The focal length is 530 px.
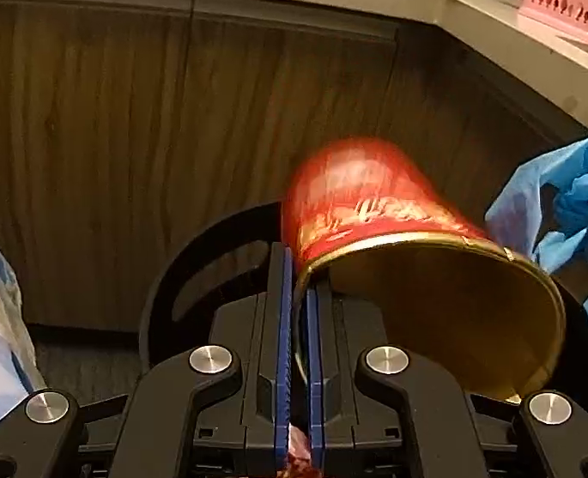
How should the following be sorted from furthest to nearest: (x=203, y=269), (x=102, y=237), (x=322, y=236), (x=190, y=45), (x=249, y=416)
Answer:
(x=102, y=237)
(x=190, y=45)
(x=203, y=269)
(x=322, y=236)
(x=249, y=416)

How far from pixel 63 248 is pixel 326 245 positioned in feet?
2.632

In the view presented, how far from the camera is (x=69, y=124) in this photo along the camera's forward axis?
68.3 cm

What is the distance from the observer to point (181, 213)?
811mm

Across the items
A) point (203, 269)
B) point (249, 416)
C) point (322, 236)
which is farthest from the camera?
point (203, 269)

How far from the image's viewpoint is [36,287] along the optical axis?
2.812 feet

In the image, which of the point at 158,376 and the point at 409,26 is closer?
the point at 158,376

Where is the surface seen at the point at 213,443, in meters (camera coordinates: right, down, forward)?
(-0.012, 0.031, 0.075)

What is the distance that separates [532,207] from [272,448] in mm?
102

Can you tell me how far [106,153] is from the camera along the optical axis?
720 mm

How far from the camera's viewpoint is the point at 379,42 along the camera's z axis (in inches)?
27.33

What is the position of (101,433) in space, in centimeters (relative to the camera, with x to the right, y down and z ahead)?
(-3.1, 3.3, 7.7)

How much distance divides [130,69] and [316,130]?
28.4 centimetres

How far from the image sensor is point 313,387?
85 mm

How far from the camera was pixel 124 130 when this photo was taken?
2.309ft

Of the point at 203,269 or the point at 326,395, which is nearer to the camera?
the point at 326,395

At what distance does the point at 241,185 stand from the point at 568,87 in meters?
0.508

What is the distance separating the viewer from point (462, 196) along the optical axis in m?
0.651

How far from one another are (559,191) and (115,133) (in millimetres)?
671

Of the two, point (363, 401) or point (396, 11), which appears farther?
point (396, 11)

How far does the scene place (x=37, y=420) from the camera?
6.9 cm

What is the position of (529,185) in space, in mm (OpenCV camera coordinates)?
(67, -13, 138)

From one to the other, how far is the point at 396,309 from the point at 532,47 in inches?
17.35
